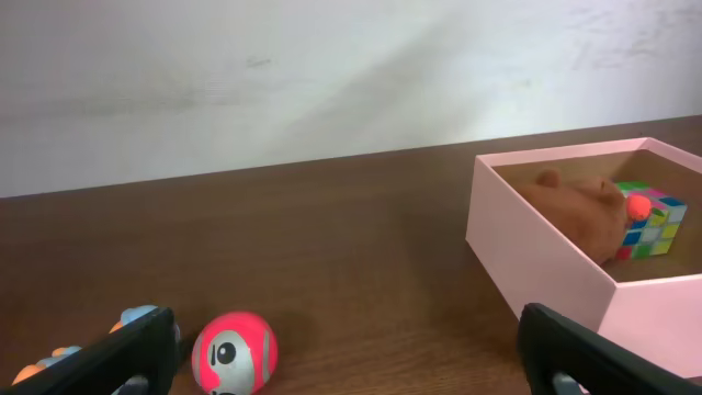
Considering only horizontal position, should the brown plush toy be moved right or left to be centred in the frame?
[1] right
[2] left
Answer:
2
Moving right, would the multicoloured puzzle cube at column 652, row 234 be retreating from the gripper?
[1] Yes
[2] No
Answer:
1
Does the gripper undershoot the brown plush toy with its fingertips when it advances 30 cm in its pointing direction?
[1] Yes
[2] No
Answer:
2
